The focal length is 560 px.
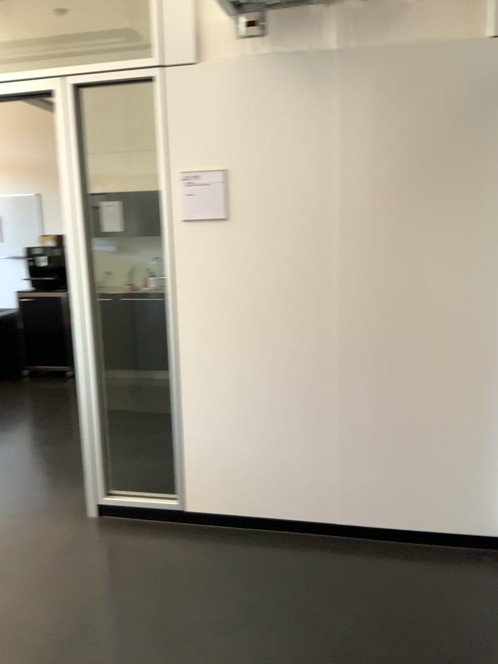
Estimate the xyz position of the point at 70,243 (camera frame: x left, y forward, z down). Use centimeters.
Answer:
(85, 264, -41)

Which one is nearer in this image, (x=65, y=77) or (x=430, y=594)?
(x=430, y=594)

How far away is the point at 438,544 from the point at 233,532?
3.09 ft

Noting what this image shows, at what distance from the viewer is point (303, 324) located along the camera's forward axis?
249 cm

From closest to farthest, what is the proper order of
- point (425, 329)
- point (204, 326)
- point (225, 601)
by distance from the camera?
point (225, 601)
point (425, 329)
point (204, 326)

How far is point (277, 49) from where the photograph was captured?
2.32m

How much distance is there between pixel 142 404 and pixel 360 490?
259cm

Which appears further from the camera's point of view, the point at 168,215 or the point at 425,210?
the point at 168,215

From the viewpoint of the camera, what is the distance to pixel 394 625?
6.68 ft

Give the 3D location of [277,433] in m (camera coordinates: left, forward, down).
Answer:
(-0.13, 2.60, 0.48)

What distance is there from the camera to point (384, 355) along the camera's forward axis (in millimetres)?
2441

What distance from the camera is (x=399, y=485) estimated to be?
99.2 inches

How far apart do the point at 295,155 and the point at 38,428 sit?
304 cm

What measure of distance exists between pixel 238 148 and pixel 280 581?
1838 mm

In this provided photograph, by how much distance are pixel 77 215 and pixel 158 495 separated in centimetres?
143

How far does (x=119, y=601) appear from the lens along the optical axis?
2199mm

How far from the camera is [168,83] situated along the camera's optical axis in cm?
243

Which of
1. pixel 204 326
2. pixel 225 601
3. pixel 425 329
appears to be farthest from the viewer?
pixel 204 326

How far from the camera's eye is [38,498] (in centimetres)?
309

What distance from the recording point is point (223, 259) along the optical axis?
2.51m

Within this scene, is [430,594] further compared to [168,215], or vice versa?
[168,215]

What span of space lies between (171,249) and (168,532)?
136cm

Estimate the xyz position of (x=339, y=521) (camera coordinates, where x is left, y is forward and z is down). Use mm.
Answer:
(-422, 2621, 900)
